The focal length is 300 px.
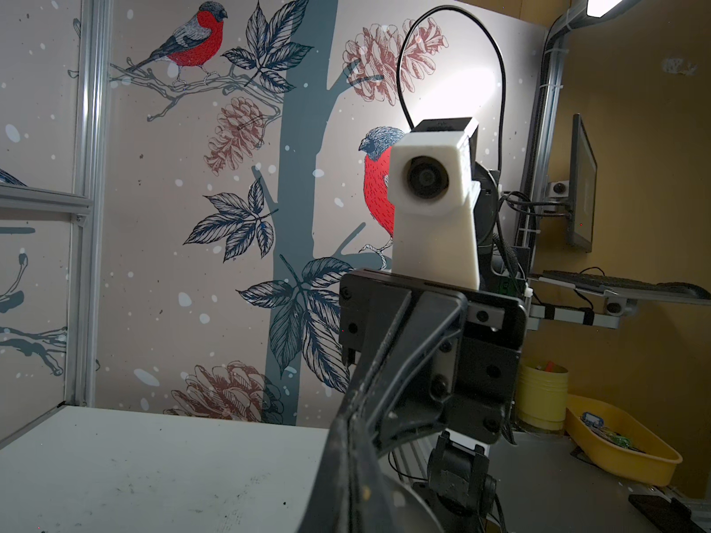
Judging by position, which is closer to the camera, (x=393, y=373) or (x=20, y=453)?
(x=393, y=373)

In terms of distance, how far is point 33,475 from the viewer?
1.523ft

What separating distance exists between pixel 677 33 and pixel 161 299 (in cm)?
137.4

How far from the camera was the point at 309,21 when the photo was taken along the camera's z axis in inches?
24.85

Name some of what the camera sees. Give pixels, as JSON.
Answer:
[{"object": "yellow tray", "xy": [613, 443]}]

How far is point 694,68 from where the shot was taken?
75.8 cm

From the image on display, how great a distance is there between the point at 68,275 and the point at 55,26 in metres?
0.460

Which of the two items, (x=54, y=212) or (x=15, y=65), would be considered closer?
(x=15, y=65)

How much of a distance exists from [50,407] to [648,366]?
147.0 centimetres

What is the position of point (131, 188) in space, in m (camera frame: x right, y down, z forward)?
(-0.504, -0.165, 0.654)

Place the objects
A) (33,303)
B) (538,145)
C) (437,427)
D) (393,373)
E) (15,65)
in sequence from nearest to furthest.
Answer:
(393,373) < (437,427) < (15,65) < (33,303) < (538,145)

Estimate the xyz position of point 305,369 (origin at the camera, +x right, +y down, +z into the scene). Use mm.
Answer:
(-122, 234, 736)

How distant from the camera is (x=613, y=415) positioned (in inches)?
33.21

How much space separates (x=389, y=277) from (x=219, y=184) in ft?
2.010

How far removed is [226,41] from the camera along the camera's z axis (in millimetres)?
627

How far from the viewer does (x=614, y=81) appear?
74.9 cm

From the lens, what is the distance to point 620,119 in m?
0.763

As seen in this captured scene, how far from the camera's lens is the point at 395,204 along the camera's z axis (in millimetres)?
146
